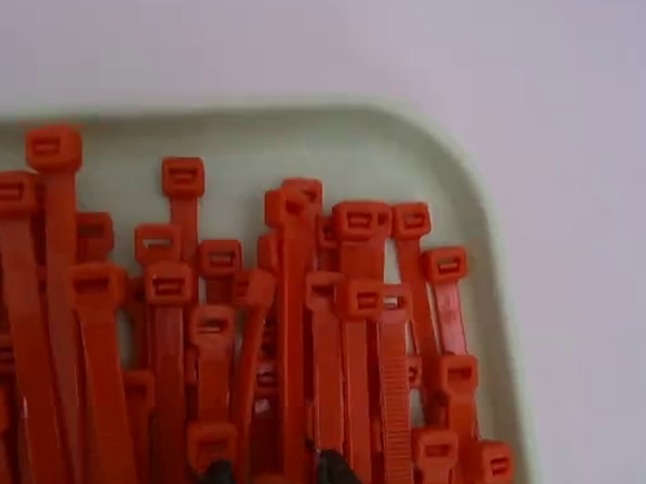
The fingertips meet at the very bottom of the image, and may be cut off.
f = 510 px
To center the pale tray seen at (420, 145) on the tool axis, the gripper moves 1.3 inches to the right and 2.1 inches up.
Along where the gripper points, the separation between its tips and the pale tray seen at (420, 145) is 2.2 inches.
